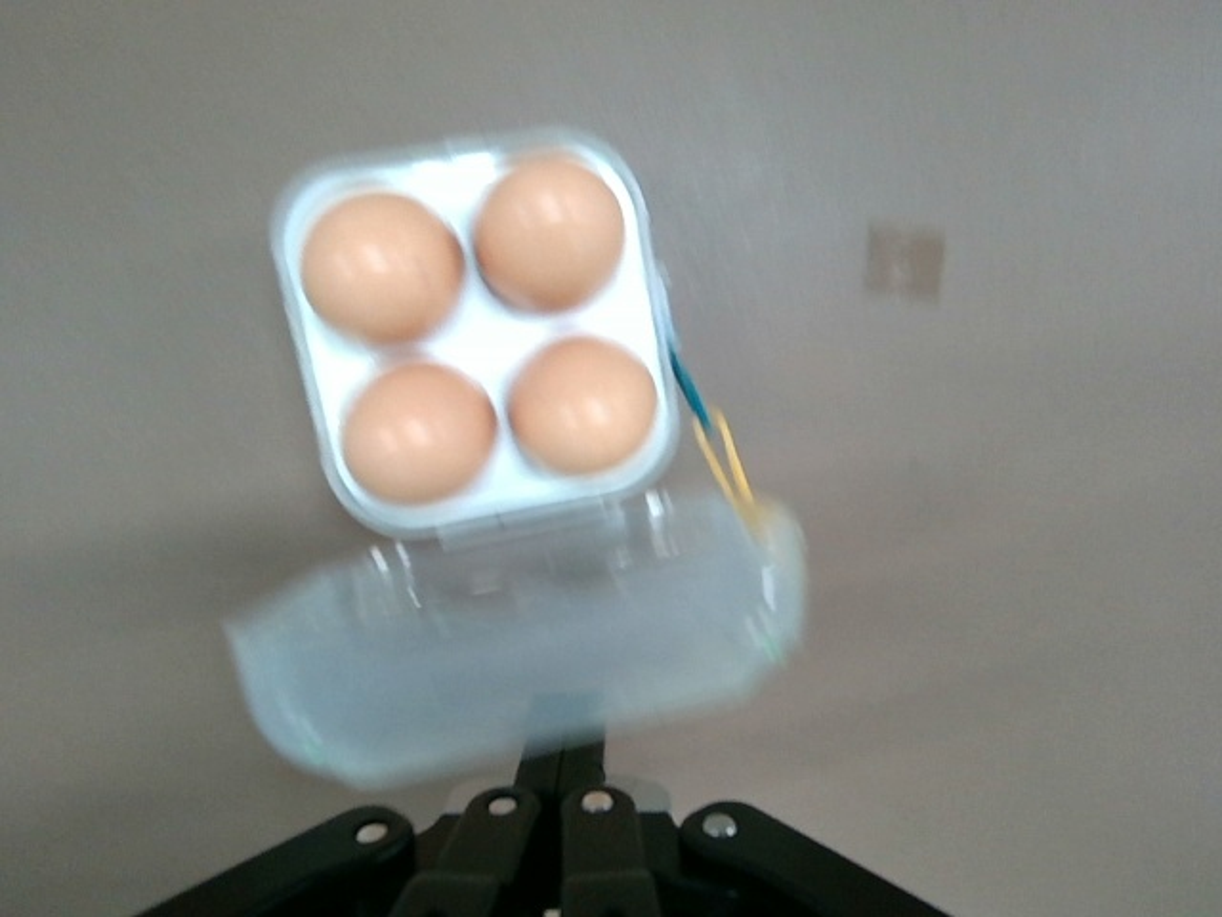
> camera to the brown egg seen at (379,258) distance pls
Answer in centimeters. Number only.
18.3
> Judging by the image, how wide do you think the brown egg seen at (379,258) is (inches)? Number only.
1.6
